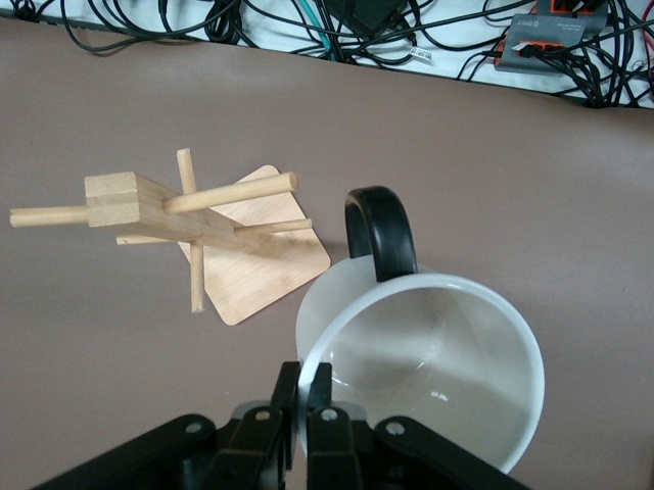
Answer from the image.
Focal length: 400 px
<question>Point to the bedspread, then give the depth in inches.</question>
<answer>I can't tell, because I don't see any bedspread.</answer>
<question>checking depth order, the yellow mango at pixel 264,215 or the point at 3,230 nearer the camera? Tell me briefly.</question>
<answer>The camera can't see the yellow mango from here.</answer>
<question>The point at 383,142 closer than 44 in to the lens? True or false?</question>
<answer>true</answer>
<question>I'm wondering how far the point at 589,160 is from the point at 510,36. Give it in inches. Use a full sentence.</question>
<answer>In the real scene, the point at 510,36 and the point at 589,160 are separated by 7.8 in, point to point.</answer>
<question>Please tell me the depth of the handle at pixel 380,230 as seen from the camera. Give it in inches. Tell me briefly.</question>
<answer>The handle at pixel 380,230 sits 5.6 in from the camera.</answer>
